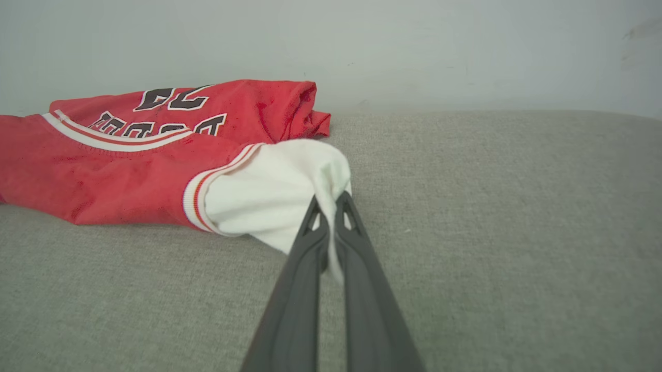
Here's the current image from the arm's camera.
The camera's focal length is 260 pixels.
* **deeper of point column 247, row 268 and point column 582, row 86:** Point column 582, row 86.
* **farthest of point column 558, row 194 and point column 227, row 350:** Point column 558, row 194.
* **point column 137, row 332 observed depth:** 134 millimetres.
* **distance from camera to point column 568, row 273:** 140 millimetres.
